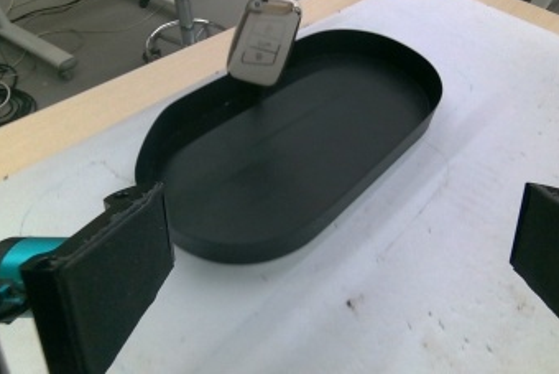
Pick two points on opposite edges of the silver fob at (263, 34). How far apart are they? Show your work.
Actual size: about 3.8 cm
Endpoints: (239, 25), (292, 45)
Size in the image = sqrt((292 - 239)^2 + (45 - 25)^2) = 57 px
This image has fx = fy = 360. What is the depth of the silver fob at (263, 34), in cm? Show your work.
Depth = focal length * actual size / size in the image = 360 * 3.8 / 57 = 24.0 cm
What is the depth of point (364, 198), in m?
0.281
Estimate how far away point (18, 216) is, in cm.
24.5
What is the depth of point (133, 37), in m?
1.479
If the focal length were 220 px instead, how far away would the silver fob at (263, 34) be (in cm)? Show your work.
Depth = focal length * actual size / size in the image = 220 * 3.8 / 57 = 14.7 cm
